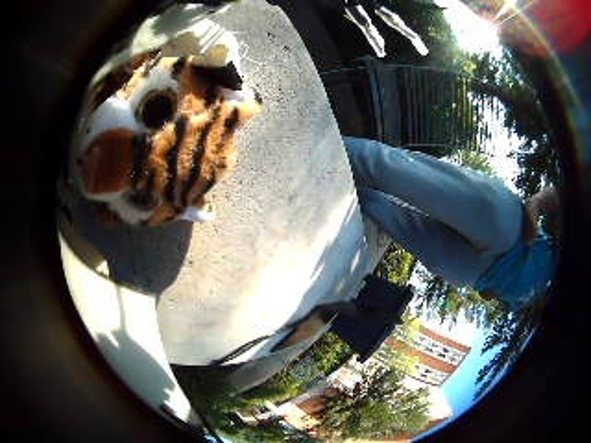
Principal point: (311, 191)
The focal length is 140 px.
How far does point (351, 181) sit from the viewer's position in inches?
10.67

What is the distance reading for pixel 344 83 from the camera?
0.767 metres

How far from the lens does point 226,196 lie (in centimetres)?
11.5

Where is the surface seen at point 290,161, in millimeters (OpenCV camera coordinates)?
(-20, -48, 155)

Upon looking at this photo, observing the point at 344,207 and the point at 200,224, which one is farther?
the point at 344,207

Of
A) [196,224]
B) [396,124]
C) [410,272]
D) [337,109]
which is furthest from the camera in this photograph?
[410,272]

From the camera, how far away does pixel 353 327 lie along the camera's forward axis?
0.585 metres

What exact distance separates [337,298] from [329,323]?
39.5 cm

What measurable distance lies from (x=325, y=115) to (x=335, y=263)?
1.069 feet

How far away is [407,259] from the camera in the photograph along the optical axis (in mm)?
3308

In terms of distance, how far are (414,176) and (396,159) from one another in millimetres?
69

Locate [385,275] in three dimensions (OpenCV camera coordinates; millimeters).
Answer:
(2248, 2112, 3462)

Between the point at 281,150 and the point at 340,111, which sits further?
the point at 340,111

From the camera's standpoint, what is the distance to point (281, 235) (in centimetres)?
17.9

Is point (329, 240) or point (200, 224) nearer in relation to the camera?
point (200, 224)

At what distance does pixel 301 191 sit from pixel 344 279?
1.416 feet

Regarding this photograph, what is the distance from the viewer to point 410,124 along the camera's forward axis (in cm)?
64.9

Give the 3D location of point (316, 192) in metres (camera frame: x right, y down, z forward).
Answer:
(0.012, -0.016, 0.204)

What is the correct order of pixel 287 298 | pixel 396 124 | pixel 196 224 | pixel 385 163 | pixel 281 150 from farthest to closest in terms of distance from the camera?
1. pixel 396 124
2. pixel 385 163
3. pixel 287 298
4. pixel 281 150
5. pixel 196 224

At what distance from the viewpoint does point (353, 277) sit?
1.834 ft

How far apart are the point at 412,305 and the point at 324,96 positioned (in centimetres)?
679.9

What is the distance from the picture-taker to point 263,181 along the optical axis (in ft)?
0.454

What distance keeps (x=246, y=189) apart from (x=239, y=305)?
0.171 metres
